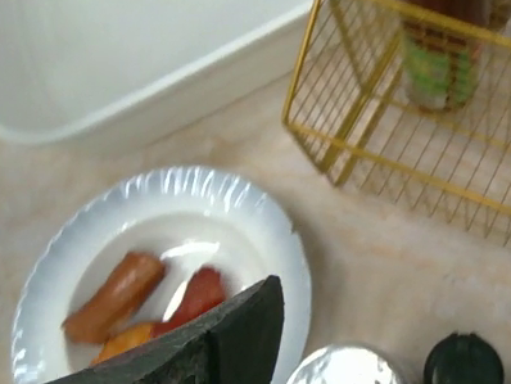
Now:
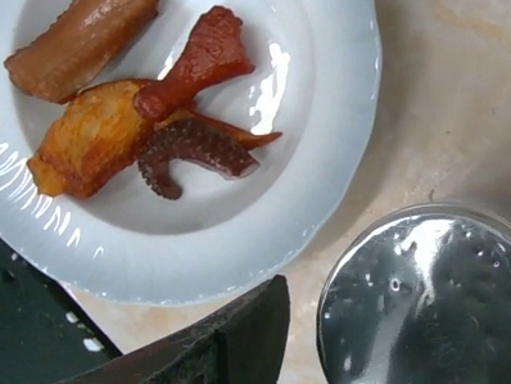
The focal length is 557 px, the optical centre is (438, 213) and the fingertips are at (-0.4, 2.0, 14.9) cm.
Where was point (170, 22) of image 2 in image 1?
[172, 281]
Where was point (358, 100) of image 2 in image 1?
[299, 309]
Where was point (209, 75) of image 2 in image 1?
[200, 310]
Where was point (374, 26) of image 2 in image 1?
[304, 262]
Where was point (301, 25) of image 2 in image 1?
[258, 268]
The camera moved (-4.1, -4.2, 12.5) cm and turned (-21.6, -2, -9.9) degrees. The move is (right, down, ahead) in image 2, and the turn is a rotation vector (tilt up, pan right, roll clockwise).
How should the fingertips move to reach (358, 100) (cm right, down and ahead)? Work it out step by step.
Match in image 1: (299, 309)
Lens distortion: small
With the camera's turn undone = (299, 309) rotated by (21.6, 2, 9.9) degrees = (322, 73)
Parallax in x = 322 - 358 = -36 px
Pixels from centre = 322 - 438 = -116 px
Depth = (focal length · move right - pixels from centre · move ahead) / parallax = (557 · (-4.1) - (-116) · 12.5) / (-36) = (-2283.7 - (-1450)) / (-36) = -833.7 / (-36) = 23.2 cm
Right of the camera = (x - centre x) · depth / focal length = (358 - 438) · 23.2 / 557 = -3.3 cm
Down from the camera = (y - centre y) · depth / focal length = (100 - 213) · 23.2 / 557 = -4.7 cm
From the fingertips = (right, down, depth) - fingertips = (-3.3, -4.7, 23.2) - (-0.4, 2.0, 14.9) = (-2.9, -6.7, 8.3) cm
Between the fingers? no
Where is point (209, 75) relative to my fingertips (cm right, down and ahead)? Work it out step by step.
Match in image 1: (200, 310)
Lens distortion: small, but there's too little parallax to triangulate reliably
Estimated depth ≈ 25.3 cm
Right of the camera = (x - centre x) · depth / focal length = (209 - 438) · 25.3 / 557 = -10.4 cm
Down from the camera = (y - centre y) · depth / focal length = (75 - 213) · 25.3 / 557 = -6.3 cm
From the fingertips = (right, down, depth) - fingertips = (-10.4, -6.3, 25.3) - (-0.4, 2.0, 14.9) = (-10.0, -8.3, 10.4) cm
Between the fingers? no
